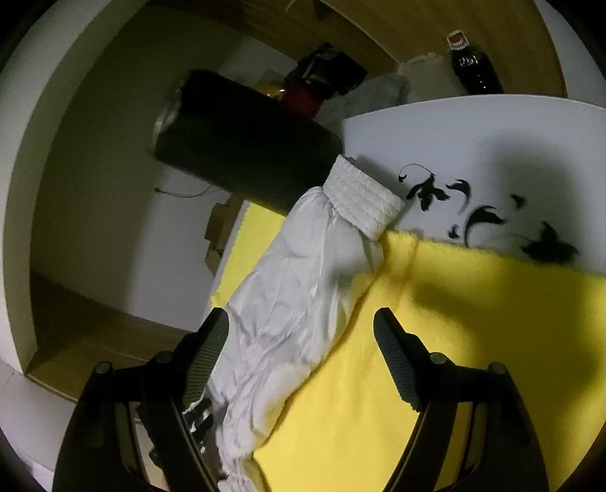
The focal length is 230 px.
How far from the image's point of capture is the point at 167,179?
1479 millimetres

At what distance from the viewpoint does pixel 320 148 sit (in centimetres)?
28.6

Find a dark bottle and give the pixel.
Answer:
[474,68]

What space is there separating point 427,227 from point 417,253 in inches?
0.92

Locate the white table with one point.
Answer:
(492,133)

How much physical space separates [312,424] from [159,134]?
348 millimetres

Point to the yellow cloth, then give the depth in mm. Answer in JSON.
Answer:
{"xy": [474, 341], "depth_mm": 100}

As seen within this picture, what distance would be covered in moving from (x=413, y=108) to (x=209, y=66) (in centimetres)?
192.6

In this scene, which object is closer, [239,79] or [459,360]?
[459,360]

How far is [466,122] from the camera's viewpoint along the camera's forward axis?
0.463ft

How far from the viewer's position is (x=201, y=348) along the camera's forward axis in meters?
0.079

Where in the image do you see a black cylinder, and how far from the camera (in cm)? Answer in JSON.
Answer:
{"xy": [242, 159], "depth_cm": 25.8}

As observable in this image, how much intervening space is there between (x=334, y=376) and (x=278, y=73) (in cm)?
212.1

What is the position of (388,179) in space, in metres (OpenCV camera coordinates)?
(0.087, -0.071, 0.213)

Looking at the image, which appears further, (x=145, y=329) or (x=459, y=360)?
(x=145, y=329)

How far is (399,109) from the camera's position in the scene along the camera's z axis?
0.730 ft

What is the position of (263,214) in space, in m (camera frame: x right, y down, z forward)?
(-0.066, -0.064, 0.400)

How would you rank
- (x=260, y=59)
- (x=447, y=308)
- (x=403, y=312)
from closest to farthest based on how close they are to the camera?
(x=447, y=308), (x=403, y=312), (x=260, y=59)

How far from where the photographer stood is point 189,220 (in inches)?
64.57

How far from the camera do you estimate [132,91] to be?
1120 millimetres

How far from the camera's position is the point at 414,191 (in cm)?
18.2
